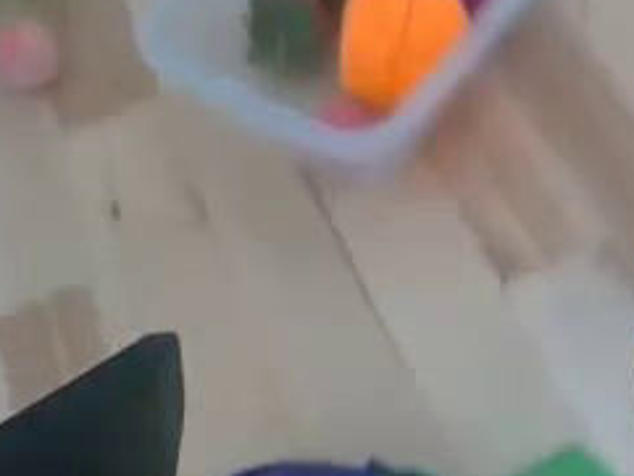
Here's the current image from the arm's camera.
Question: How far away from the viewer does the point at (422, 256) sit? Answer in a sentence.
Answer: The z-distance from the camera to the point at (422, 256) is 31.4 centimetres.

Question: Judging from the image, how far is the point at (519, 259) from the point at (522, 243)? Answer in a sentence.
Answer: The segment joining the point at (519, 259) and the point at (522, 243) has a length of 0.7 centimetres.

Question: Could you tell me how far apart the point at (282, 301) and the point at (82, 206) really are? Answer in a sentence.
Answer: The segment joining the point at (282, 301) and the point at (82, 206) has a length of 9.7 centimetres.

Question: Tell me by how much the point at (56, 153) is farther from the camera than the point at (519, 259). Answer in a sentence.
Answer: The distance from the camera to the point at (56, 153) exceeds that to the point at (519, 259) by 5.7 centimetres.

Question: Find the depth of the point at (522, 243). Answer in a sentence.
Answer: Looking through the camera, the point at (522, 243) is about 31.0 centimetres away.

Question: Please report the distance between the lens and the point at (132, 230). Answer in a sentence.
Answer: The point at (132, 230) sits 33.9 centimetres from the camera.

